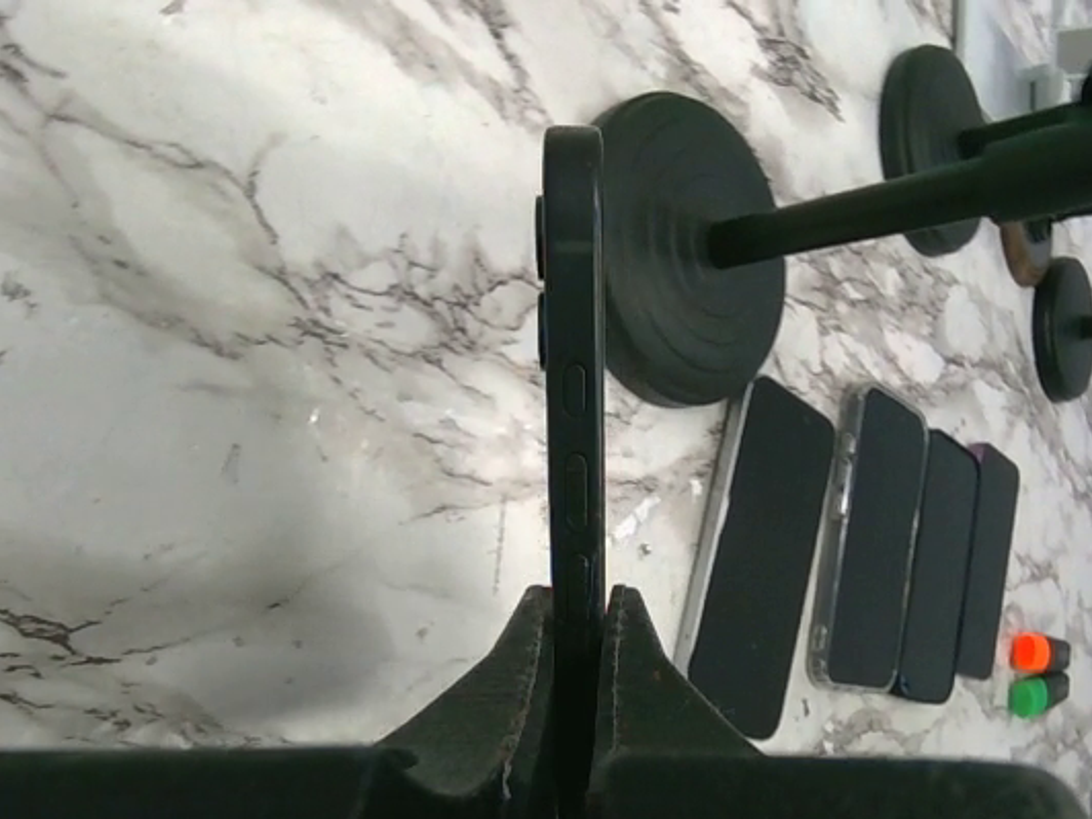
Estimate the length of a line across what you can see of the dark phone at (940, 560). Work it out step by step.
True span ≈ 14.8 cm
Endpoints: (922, 700), (956, 444)
Span in pixels = √((956 - 922)² + (700 - 444)²) = 258 px
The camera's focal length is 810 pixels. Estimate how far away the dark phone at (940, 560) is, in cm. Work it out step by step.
Distance = focal length · true span / span in pixels = 810 · 14.8 / 258 = 46.5 cm
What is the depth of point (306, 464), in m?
0.205
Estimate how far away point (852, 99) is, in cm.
39.9
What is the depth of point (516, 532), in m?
0.254
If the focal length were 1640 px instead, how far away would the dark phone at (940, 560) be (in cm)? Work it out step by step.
Distance = focal length · true span / span in pixels = 1640 · 14.8 / 258 = 94.1 cm
